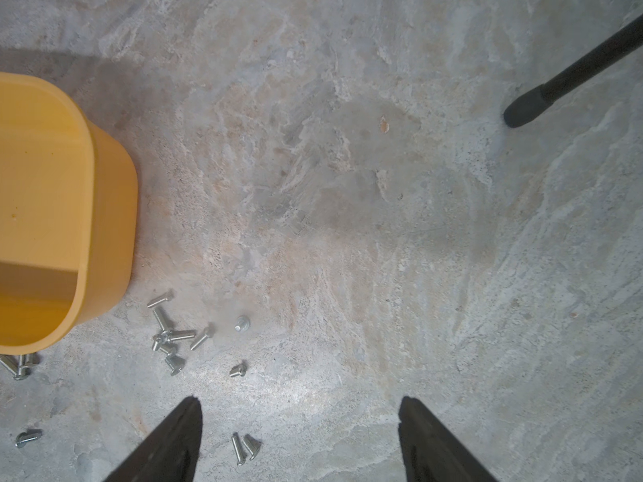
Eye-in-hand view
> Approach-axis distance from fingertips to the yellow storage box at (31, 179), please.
Approximately 7.0 inches.
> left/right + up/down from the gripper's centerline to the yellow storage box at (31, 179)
Shift 9.4 inches left and 1.5 inches up.
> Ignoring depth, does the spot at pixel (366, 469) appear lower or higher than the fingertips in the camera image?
The spot at pixel (366, 469) is lower in the camera image.
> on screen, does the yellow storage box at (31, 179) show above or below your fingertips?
The yellow storage box at (31, 179) appears above the fingertips in the picture.
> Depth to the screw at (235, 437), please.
Its depth is about 9.3 inches.
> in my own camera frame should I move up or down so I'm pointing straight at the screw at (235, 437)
Down in the wrist-cam view.
